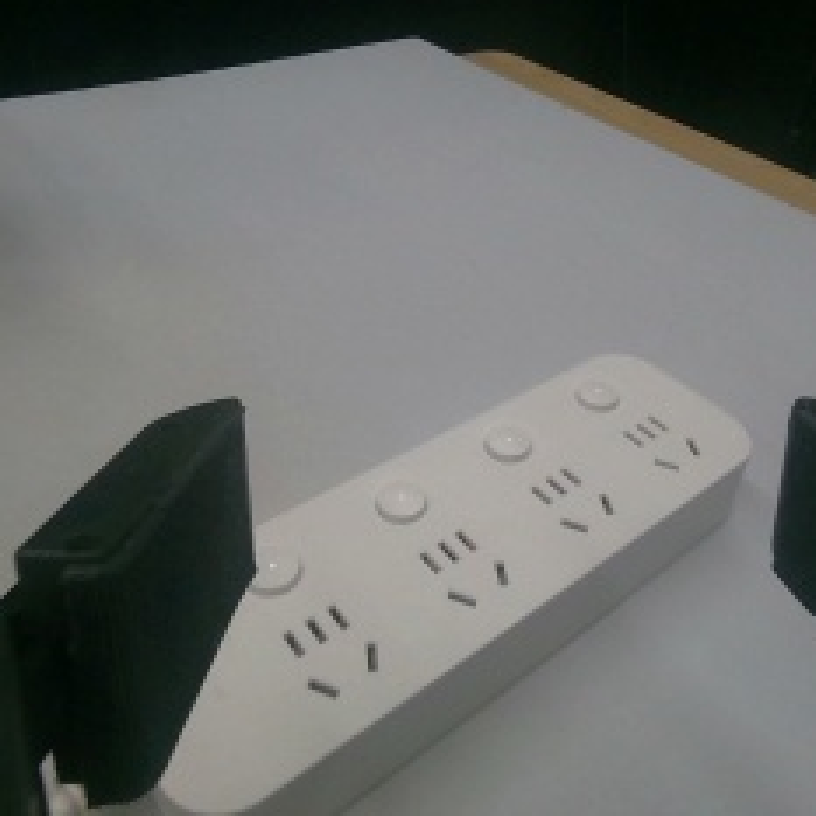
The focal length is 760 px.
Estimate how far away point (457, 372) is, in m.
0.320
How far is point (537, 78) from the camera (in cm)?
66.2
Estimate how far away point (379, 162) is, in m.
0.480
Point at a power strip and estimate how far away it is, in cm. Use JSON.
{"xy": [481, 555], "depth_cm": 20.7}
